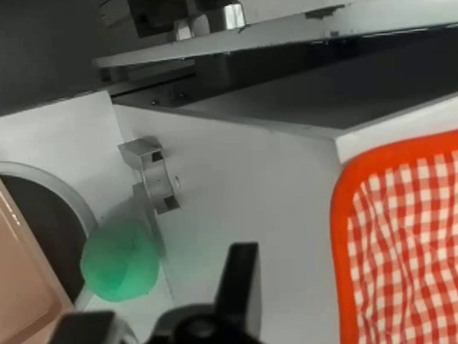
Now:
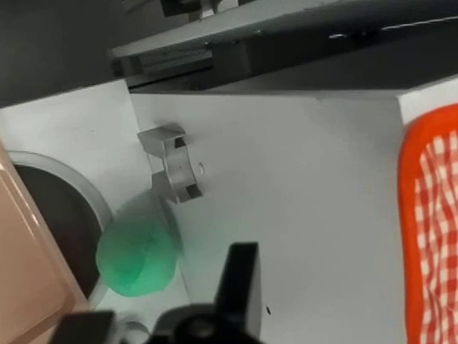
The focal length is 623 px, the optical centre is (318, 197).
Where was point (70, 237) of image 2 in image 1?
[55, 243]
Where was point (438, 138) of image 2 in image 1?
[373, 176]
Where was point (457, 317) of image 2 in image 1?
[395, 339]
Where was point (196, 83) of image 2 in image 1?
[179, 91]
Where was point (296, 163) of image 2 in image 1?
[256, 187]
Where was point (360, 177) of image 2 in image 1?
[308, 207]
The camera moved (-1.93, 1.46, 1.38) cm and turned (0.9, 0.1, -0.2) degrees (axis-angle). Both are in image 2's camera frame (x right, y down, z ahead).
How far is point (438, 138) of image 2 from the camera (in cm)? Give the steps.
Match in image 1: (373, 176)
Lens distortion: small
Without the rotation = (373, 176) rotated by (-0.9, -0.1, 0.2) degrees = (372, 186)
Disparity in x = 372 - 438 = -66 px
Pixels from centre = 372 - 318 = 54 px
Depth = (focal length * move right - pixels from centre * move ahead) / disparity = (623 * (-1.93) - 54 * 1.38) / (-66) = (-1202.39 - 74.52) / (-66) = -1276.91 / (-66) = 19.3 cm
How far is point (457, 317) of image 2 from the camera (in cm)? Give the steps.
Match in image 1: (395, 339)
Lens distortion: small
Without the rotation = (395, 339) rotated by (-0.9, -0.1, 0.2) degrees = (394, 350)
Disparity in x = 394 - 457 = -63 px
Pixels from centre = 394 - 318 = 76 px
Depth = (focal length * move right - pixels from centre * move ahead) / disparity = (623 * (-1.93) - 76 * 1.38) / (-63) = (-1202.39 - 104.88) / (-63) = -1307.27 / (-63) = 20.8 cm
